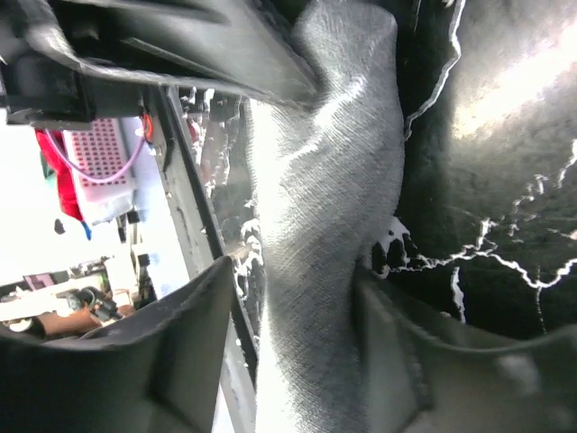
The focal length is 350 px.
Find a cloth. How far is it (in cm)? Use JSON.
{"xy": [325, 167], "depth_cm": 10.8}
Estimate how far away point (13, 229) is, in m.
2.74
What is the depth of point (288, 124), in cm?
11.1
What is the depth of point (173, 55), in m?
0.10
